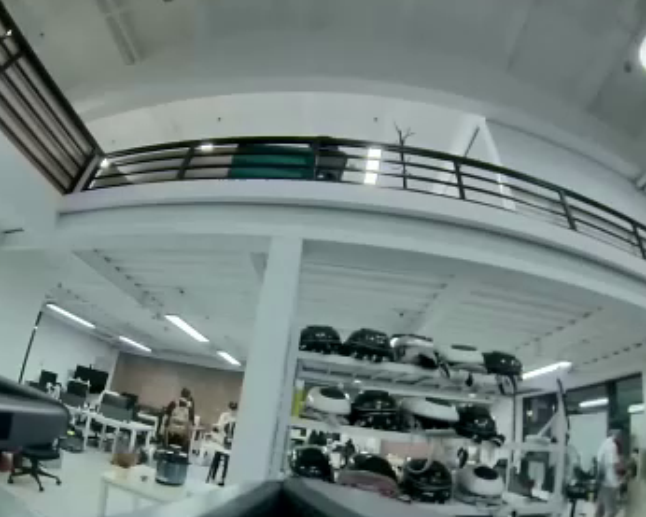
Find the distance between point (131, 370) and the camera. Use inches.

Estimated at 183.1in.

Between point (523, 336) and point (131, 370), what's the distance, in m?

About 6.943m, straight-line.

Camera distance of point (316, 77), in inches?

132.5in, roughly.

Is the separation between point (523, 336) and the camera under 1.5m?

No.

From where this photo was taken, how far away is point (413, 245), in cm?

Approximately 199.2cm.

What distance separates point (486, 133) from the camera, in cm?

That's 350.1cm.

